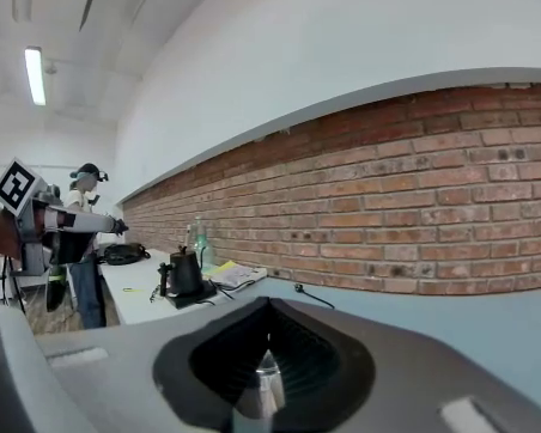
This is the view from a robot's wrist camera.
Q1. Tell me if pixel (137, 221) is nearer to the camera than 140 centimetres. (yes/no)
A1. No.

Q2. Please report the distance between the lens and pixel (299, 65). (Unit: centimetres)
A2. 52.1

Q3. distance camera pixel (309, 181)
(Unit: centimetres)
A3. 68.1

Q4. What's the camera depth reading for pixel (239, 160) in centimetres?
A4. 89.4

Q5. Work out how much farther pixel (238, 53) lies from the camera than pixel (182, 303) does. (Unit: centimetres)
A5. 13.5

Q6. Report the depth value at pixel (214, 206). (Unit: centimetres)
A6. 103.6

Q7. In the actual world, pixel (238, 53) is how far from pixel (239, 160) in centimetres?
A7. 54.5

